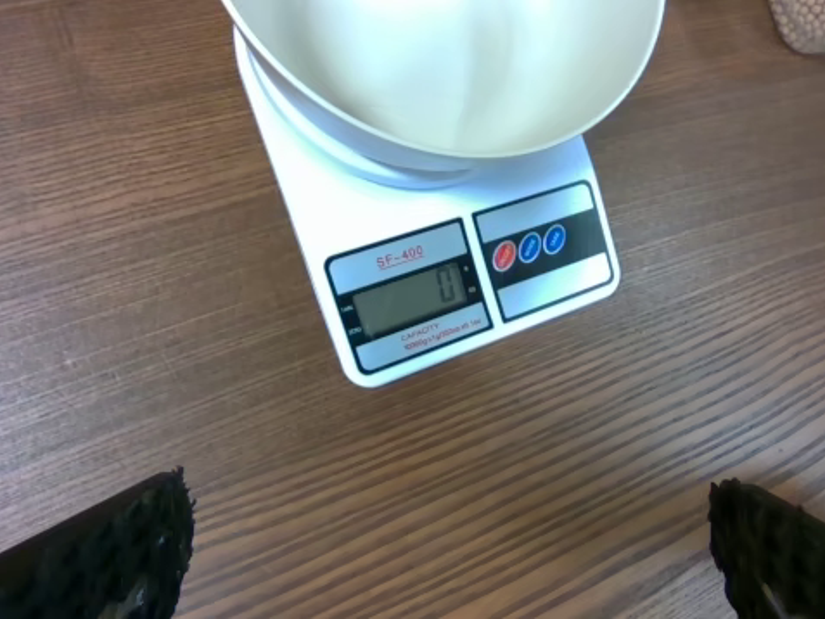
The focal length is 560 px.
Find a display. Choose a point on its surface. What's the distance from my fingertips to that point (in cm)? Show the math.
Where the fingertips would meet: pixel (459, 507), depth ≈ 9.5 cm
Display: pixel (415, 298), depth ≈ 25.8 cm
Ahead = object depth - fingertip depth = 25.8 - 9.5 = 16.3 cm
Right of the fingertips ≈ -2.1 cm
Down from the fingertips ≈ -3.9 cm
Total distance = √(ahead² + right² + down²) = √(16.3² + (-2.1)² + (-3.9)²) = 16.9 cm
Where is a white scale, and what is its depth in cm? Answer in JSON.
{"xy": [447, 265], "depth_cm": 26.3}
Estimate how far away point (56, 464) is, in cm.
22.6
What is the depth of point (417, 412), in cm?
27.3
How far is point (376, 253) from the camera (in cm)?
25.1
